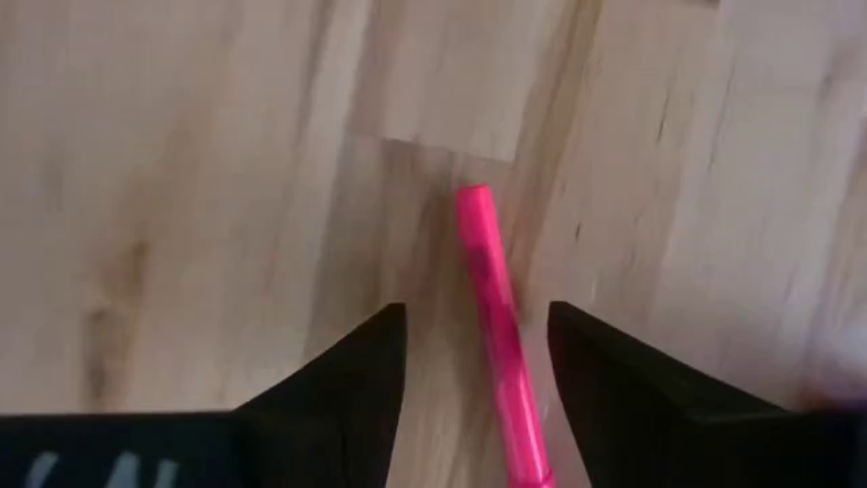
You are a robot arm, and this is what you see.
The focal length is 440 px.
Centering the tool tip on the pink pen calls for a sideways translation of 0.011 m to the right.
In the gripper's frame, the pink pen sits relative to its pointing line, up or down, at 0.029 m down.
